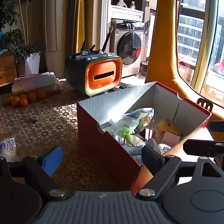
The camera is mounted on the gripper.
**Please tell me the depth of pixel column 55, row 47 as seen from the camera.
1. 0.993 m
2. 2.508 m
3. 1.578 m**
3

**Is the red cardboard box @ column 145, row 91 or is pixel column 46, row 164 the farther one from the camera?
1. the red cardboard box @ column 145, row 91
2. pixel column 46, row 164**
1

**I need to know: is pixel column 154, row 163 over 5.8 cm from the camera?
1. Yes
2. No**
1

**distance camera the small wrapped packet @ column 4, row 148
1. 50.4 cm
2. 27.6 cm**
2

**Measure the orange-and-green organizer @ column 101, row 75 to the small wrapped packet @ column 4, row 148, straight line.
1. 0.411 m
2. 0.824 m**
1

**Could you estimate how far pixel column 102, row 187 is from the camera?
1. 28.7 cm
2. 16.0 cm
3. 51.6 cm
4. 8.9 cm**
1

